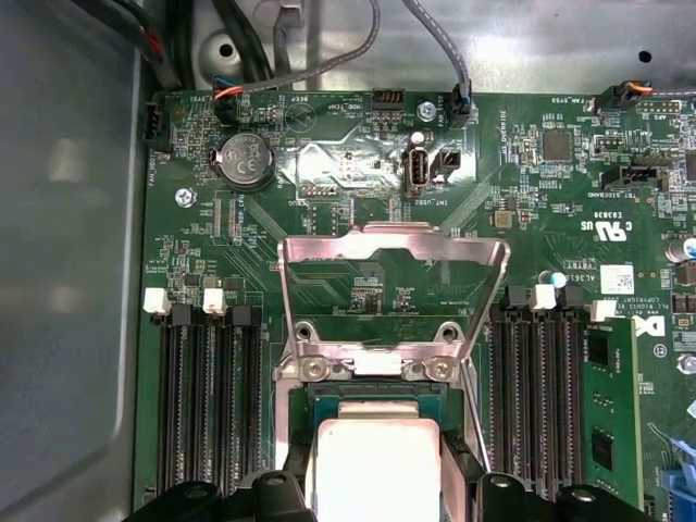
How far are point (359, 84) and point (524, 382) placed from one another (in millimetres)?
138

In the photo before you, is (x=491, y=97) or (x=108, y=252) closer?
(x=108, y=252)

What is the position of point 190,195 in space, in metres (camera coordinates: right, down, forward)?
(-0.061, -0.028, 0.167)

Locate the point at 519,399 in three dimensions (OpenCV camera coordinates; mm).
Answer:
(64, 49, 159)

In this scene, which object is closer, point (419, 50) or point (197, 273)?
point (197, 273)

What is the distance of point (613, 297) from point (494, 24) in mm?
127

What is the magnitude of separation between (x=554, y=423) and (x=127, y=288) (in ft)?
0.543

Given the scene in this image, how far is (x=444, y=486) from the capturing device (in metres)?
0.137

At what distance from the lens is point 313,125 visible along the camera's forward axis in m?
0.170

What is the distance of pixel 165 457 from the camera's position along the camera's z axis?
15.8 cm

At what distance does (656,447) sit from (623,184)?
101 mm

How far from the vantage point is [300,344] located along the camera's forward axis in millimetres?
160

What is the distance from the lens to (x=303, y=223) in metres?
0.167

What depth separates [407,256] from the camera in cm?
16.7

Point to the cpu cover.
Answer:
(394, 246)

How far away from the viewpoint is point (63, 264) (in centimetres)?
12.4

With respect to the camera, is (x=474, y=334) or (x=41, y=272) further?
(x=474, y=334)

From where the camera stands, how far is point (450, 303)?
0.542ft
